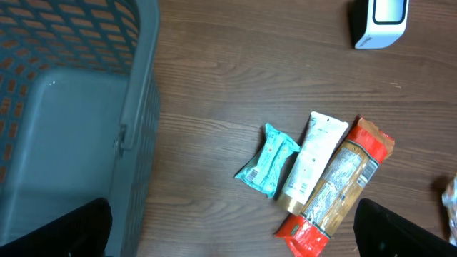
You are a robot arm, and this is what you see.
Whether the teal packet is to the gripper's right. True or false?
True
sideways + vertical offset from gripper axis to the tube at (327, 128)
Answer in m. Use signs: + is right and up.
+0.197, -0.131
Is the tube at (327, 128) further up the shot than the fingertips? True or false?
True
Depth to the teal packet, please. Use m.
0.439
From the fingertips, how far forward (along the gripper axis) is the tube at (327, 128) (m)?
0.350
